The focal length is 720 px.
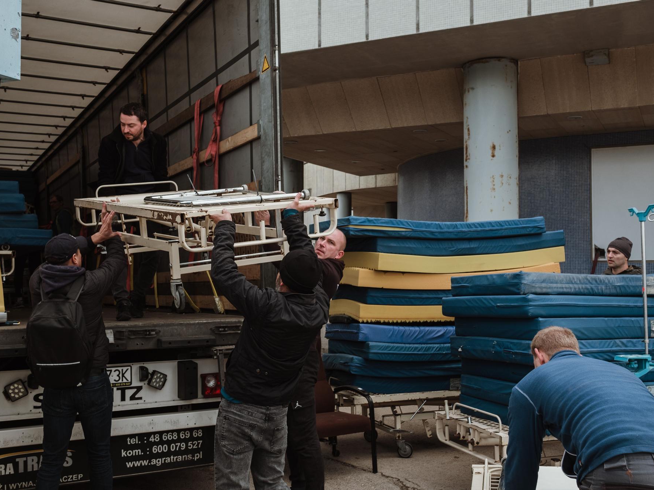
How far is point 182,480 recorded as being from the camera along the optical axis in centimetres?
509

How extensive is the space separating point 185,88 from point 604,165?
910 cm

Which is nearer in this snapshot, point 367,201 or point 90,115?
point 90,115

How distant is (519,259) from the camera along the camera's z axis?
6908 mm

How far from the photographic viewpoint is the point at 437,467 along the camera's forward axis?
5.71 metres

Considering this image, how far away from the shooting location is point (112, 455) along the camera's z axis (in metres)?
3.92

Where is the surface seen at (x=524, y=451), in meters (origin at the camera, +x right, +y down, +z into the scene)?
(0.75, 0.79, 2.75)

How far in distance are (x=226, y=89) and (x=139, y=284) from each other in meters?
1.55

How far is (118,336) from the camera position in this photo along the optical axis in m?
3.92

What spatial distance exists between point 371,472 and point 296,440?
172cm

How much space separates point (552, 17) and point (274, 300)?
7532 mm

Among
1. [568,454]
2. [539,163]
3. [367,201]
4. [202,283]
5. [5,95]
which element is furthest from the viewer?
[367,201]

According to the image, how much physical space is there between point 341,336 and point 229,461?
3.37 metres

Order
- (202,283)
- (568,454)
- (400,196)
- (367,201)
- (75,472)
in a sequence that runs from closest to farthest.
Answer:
1. (568,454)
2. (75,472)
3. (202,283)
4. (400,196)
5. (367,201)

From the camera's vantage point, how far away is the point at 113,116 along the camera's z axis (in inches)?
325

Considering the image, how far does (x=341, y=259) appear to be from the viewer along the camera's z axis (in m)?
5.99

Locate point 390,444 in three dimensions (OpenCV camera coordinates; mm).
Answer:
(583, 1830, 6575)

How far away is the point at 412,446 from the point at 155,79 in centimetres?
424

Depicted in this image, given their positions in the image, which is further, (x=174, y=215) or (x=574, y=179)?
(x=574, y=179)

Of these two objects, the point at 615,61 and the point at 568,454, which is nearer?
the point at 568,454

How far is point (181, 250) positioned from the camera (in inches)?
225

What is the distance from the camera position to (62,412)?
3.59 m

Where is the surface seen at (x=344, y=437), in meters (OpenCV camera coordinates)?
(0.17, 1.85, 6.86)
